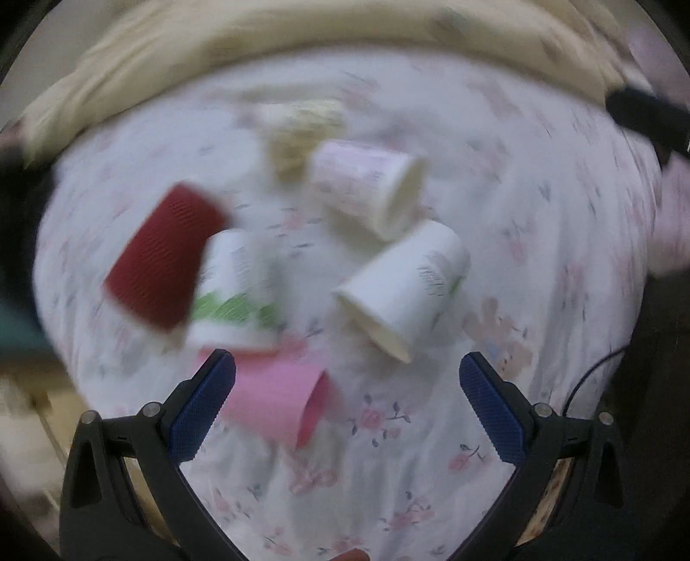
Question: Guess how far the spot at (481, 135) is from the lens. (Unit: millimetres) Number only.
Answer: 213

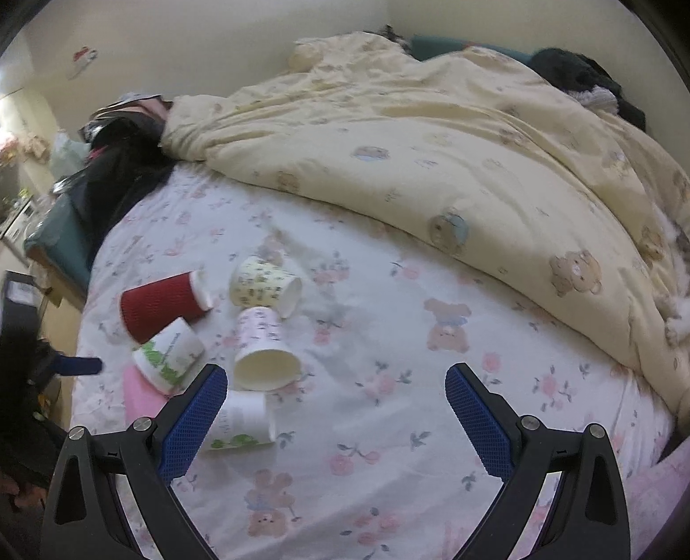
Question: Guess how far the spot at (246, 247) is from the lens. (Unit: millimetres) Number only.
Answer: 425

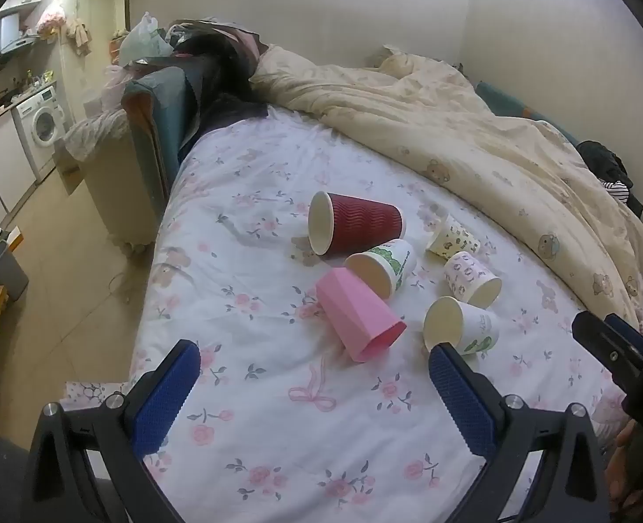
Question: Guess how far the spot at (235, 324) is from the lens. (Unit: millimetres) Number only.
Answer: 286

